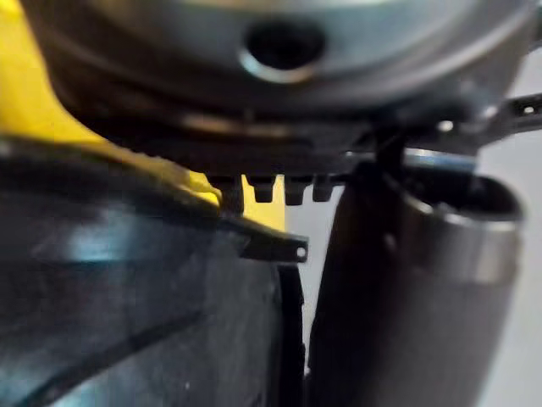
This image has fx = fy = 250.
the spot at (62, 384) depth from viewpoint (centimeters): 6
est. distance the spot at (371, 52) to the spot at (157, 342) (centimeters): 10
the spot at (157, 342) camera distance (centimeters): 9
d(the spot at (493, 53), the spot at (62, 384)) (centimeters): 12
